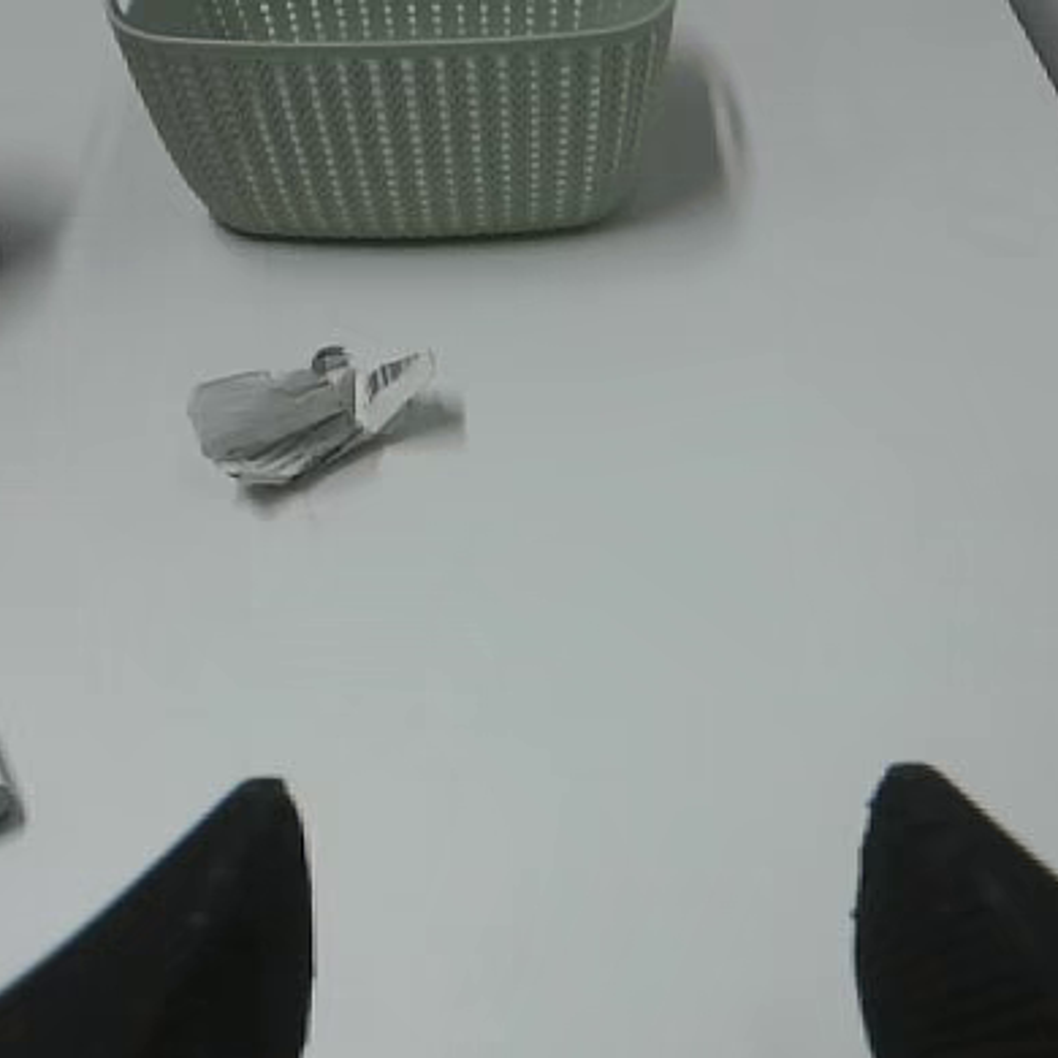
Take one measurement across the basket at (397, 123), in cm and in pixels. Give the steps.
Actual span ~ 16.8 cm
Edges: (153, 120), (647, 120)
Span in the image = 647 - 153 = 494 px
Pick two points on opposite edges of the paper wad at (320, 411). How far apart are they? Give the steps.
Actual span ~ 7.6 cm
Edges: (200, 447), (429, 380)
Span in the image = sqrt((429 - 200)**2 + (447 - 380)**2) = 239 px
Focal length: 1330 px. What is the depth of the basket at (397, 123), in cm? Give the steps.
Distance from the camera = focal length * actual span / span in the image = 1330 * 16.8 / 494 = 45.2 cm
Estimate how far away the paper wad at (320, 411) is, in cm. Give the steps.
Distance from the camera = focal length * actual span / span in the image = 1330 * 7.6 / 239 = 42.3 cm
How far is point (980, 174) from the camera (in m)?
0.528
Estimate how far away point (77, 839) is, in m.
0.354
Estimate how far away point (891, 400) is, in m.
0.454
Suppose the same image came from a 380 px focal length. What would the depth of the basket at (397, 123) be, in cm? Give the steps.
Distance from the camera = focal length * actual span / span in the image = 380 * 16.8 / 494 = 12.9 cm
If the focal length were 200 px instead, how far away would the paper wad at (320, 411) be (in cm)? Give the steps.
Distance from the camera = focal length * actual span / span in the image = 200 * 7.6 / 239 = 6.4 cm
